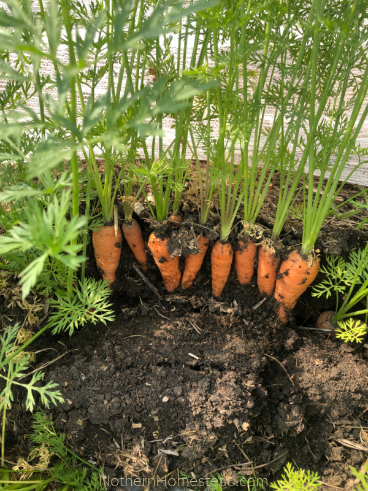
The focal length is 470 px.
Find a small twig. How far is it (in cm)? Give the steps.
Location: (249, 464)
Edge pixels: (204, 475), (288, 452)
Size in pixels = √((288 − 204)² + (475 − 452)²) = 87 px
Real size ≈ 12.0 cm
Depth = focal length × real size / size in pixels = 470 × 12.0 / 87 = 64.8 cm
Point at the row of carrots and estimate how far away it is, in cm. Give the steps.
Location: (219, 263)
Edge pixels: (92, 241), (313, 280)
Size in pixels = √((313 − 92)² + (280 − 241)²) = 224 px
Real size ≈ 36.0 cm
Depth = focal length × real size / size in pixels = 470 × 36.0 / 224 = 75.5 cm
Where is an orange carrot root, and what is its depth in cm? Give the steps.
Location: (294, 282)
Edge pixels: (279, 318), (303, 258)
Size in pixels = √((303 − 279)² + (318 − 258)²) = 65 px
Real size ≈ 10.2 cm
Depth = focal length × real size / size in pixels = 470 × 10.2 / 65 = 73.8 cm
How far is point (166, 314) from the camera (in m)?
0.76
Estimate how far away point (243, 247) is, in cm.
75.4
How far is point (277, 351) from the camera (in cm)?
72.7
